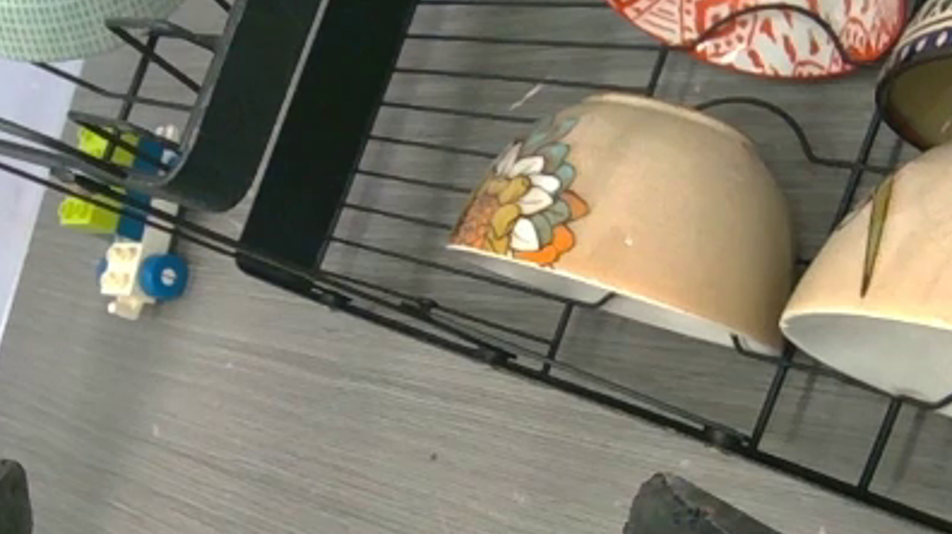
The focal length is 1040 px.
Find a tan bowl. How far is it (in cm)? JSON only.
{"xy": [626, 210], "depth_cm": 29.5}
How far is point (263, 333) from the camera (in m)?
0.57
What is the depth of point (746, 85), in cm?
39.7
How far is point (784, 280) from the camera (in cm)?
31.3
